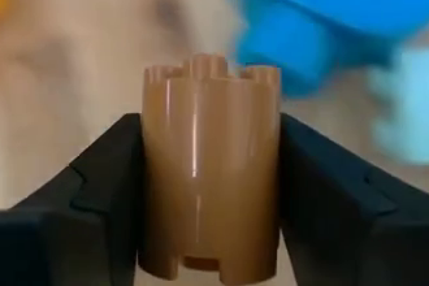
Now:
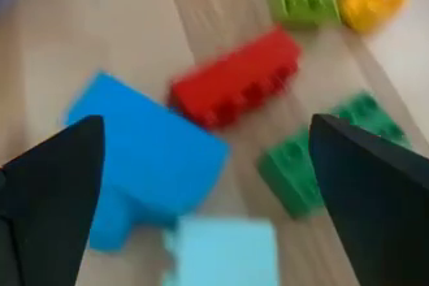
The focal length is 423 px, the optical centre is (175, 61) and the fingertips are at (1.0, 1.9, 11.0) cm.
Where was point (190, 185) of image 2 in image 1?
out of view
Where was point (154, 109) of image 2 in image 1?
out of view
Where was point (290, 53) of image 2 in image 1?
out of view
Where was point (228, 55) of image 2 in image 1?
out of view
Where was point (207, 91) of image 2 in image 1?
out of view
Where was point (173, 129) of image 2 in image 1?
out of view
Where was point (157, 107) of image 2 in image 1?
out of view
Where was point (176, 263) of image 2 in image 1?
[394, 107]
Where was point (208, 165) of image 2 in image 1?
out of view
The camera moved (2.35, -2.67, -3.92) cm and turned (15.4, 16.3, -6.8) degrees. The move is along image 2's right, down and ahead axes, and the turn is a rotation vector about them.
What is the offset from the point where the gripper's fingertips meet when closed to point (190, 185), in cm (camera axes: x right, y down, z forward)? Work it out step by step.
Same point in image 1: out of view, so can't triangulate
Depth ≈ 15.7 cm
Right of the camera = (x - centre x) * depth / focal length = (190 - 175) * 15.7 / 423 = 0.6 cm
Down from the camera = (y - centre y) * depth / focal length = (185 - 61) * 15.7 / 423 = 4.6 cm
From the fingertips = (right, down, depth) - fingertips = (0.6, 4.6, 15.7) - (1.0, 1.9, 11.0) = (-0.4, 2.7, 4.7) cm
Between the fingers? no
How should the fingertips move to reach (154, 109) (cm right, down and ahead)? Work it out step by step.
Same point in image 1: out of view, so can't triangulate
Depth ≈ 17.2 cm
Right of the camera = (x - centre x) * depth / focal length = (154 - 175) * 17.2 / 423 = -0.9 cm
Down from the camera = (y - centre y) * depth / focal length = (109 - 61) * 17.2 / 423 = 2.0 cm
From the fingertips = (right, down, depth) - fingertips = (-0.9, 2.0, 17.2) - (1.0, 1.9, 11.0) = (-1.9, 0.1, 6.2) cm
Between the fingers? no
